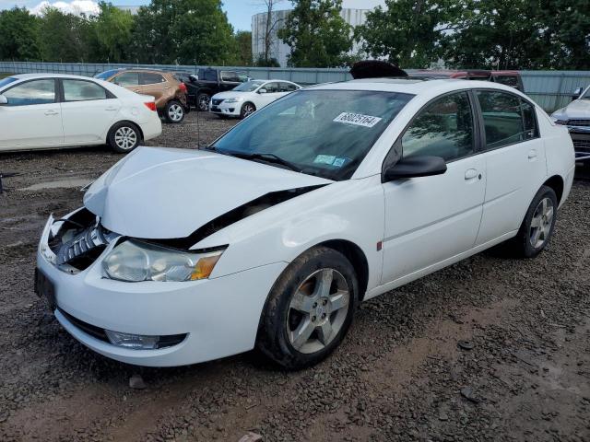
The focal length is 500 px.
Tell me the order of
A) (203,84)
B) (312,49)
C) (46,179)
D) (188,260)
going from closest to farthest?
(188,260) < (46,179) < (203,84) < (312,49)

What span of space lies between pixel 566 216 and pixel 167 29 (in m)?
59.3

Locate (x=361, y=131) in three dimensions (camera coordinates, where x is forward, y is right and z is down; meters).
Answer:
(3.17, 0.43, -0.57)

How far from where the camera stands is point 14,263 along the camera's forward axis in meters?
4.24

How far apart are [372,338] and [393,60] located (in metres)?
29.5

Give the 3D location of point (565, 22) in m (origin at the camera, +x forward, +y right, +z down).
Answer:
(24.75, 13.49, -9.90)

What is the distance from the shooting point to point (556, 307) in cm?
369

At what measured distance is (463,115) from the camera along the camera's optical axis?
3641 millimetres

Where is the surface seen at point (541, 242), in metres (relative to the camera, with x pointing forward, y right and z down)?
(4.59, 2.28, 0.20)

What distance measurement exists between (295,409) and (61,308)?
4.36 ft

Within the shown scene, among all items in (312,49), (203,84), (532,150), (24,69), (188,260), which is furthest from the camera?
(24,69)

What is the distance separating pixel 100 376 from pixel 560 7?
95.8ft

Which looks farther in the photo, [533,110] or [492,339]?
[533,110]

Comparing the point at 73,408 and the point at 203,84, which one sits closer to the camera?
the point at 73,408

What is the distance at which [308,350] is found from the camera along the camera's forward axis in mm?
2771

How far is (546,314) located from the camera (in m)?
3.57

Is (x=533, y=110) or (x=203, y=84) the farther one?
(x=203, y=84)

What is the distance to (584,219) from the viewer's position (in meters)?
6.05

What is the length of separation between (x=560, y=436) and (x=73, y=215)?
3.07 meters

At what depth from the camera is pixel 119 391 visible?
2.60 metres

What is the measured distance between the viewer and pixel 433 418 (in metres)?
2.46

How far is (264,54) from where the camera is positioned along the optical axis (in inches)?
2009

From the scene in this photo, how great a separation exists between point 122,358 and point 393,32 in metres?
29.5
